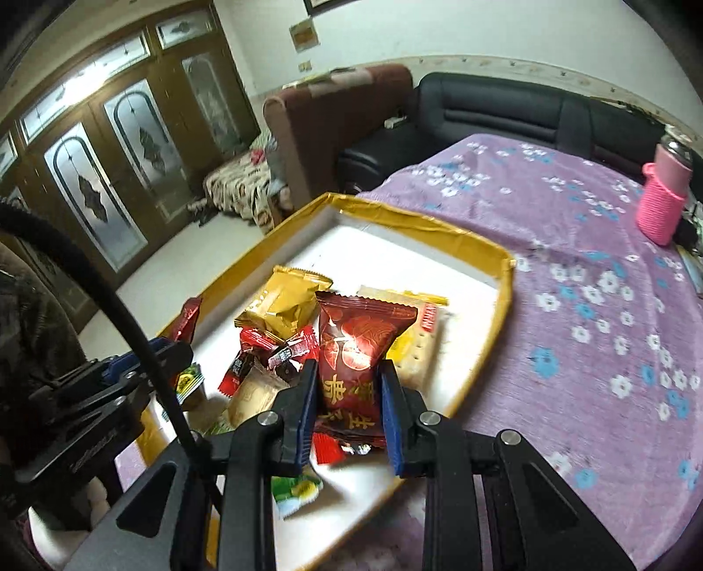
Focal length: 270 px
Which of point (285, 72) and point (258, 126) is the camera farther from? point (258, 126)
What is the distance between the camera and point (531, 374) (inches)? 6.5 inches
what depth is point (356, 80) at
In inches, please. 40.6 inches
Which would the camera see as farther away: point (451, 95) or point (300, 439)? point (451, 95)
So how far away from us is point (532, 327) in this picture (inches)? 7.5 inches
